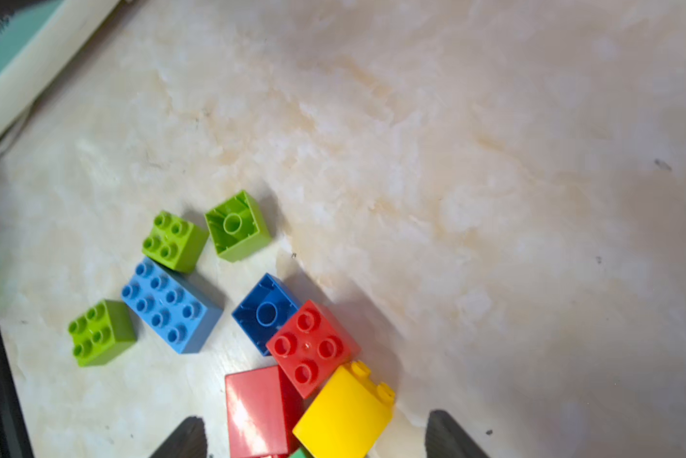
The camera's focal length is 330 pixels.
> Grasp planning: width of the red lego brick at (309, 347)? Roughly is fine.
~35 mm
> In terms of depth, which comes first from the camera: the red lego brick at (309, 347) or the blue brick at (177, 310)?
the red lego brick
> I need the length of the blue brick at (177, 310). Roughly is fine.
~66 mm
